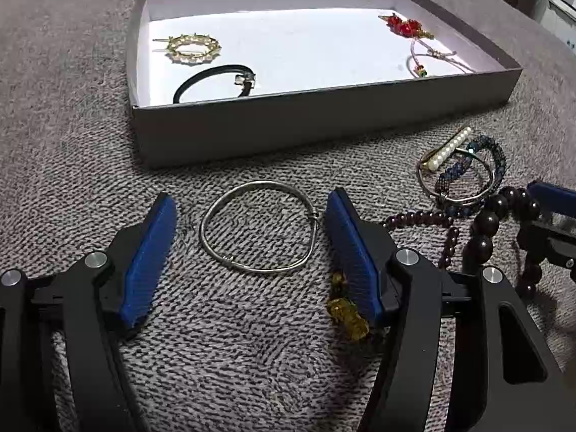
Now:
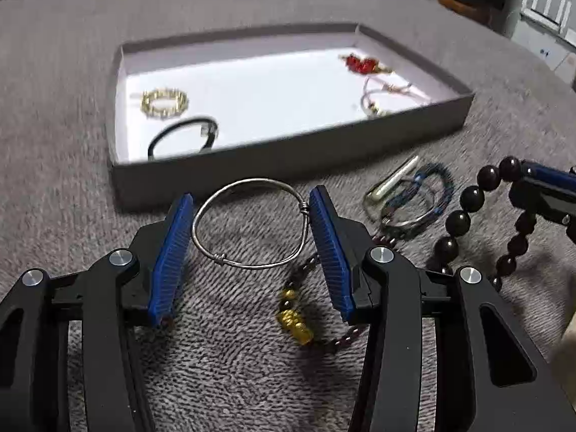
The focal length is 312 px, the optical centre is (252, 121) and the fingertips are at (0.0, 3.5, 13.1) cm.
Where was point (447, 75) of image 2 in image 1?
[493, 47]
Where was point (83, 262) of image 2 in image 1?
[91, 233]
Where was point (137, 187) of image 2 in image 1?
[160, 136]
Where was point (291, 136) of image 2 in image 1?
[335, 89]
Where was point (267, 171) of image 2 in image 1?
[310, 126]
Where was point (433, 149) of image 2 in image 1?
[482, 121]
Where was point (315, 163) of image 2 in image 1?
[362, 123]
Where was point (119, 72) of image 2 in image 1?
[142, 16]
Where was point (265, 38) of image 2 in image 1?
out of view
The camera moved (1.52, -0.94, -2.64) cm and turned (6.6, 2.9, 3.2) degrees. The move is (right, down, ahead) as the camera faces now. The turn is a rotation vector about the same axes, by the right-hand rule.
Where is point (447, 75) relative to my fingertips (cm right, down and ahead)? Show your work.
Match in image 1: (493, 47)
Lens distortion: too large to triangulate
Estimated depth ≈ 26.2 cm
Right of the camera ≈ 19.2 cm
Down from the camera ≈ -4.5 cm
Offset = (right, down, depth) - fingertips = (19.2, -4.5, 26.2) - (0.0, 3.5, 13.1) = (19.2, -8.0, 13.1) cm
Between the fingers? no
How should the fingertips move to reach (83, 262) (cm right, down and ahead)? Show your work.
Match in image 1: (91, 233)
Lens distortion: too large to triangulate
Estimated depth ≈ 12.0 cm
Right of the camera ≈ -7.9 cm
Down from the camera ≈ 6.6 cm
Offset = (right, down, depth) - fingertips = (-7.9, 6.6, 12.0) - (0.0, 3.5, 13.1) = (-7.9, 3.1, -1.1) cm
Between the fingers? no
